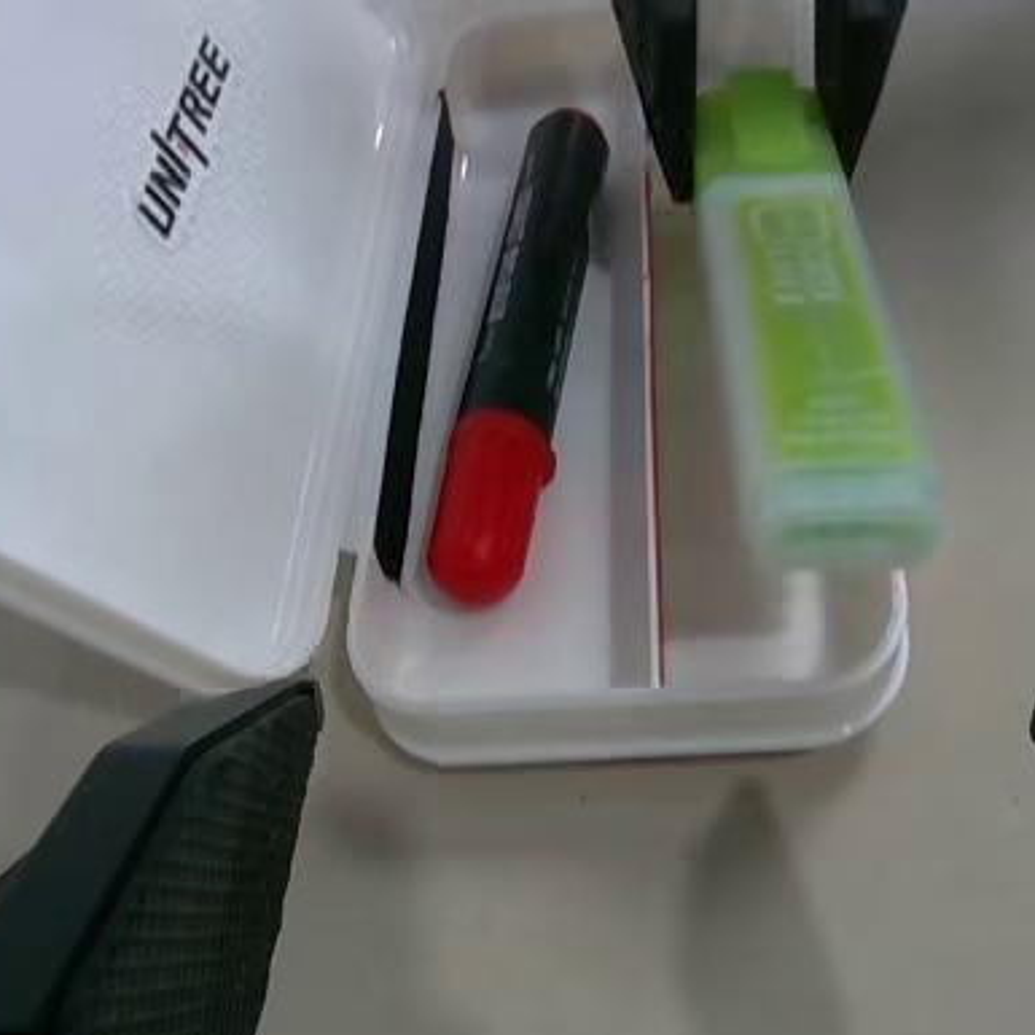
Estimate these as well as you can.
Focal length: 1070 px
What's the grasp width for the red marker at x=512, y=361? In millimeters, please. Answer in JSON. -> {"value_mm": 16}
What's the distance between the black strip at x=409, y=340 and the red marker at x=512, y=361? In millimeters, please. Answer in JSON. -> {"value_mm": 26}
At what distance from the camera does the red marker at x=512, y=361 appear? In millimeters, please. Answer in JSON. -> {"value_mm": 188}
